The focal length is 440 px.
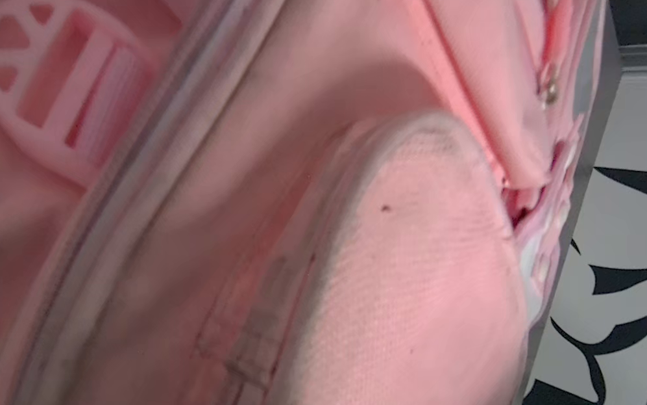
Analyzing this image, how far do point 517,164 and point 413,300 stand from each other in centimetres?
8.2

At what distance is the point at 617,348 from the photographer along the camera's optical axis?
708mm

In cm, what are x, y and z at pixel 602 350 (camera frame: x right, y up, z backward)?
(40.5, -21.2, -71.6)

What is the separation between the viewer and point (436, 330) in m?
0.146

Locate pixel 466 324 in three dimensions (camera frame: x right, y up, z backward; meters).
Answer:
(0.048, -0.040, -0.160)

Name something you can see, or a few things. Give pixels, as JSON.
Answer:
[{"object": "bag", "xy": [383, 300]}]

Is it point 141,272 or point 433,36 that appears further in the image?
point 433,36

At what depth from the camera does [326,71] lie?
3.90 inches

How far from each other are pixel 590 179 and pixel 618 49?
0.572ft

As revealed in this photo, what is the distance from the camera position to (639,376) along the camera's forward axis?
68.8 cm

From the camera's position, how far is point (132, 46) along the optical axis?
3.50 inches

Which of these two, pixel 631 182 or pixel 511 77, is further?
pixel 631 182

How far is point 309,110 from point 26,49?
5.8 cm

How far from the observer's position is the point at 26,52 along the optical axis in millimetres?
79

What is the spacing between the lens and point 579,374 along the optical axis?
0.722 metres

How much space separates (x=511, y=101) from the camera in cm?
16.4

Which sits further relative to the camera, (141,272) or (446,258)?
(446,258)
